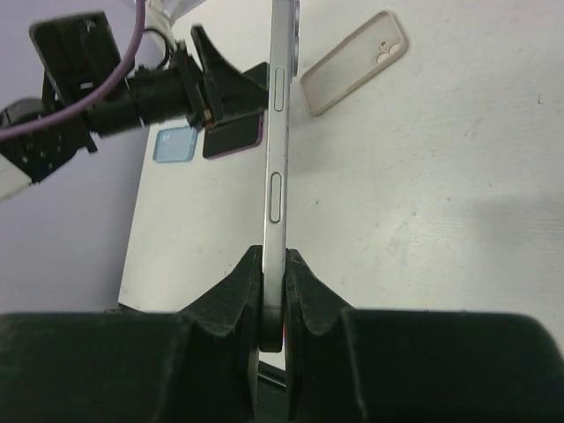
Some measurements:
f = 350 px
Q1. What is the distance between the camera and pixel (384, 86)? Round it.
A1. Its depth is about 42 cm.

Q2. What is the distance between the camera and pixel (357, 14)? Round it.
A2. Its depth is about 47 cm.

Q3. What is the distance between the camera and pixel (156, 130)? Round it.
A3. Its depth is about 81 cm.

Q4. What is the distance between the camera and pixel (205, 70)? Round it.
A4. Its depth is about 36 cm.

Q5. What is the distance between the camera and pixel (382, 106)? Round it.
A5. Its depth is about 42 cm.

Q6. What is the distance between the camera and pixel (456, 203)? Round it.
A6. Its depth is about 34 cm.

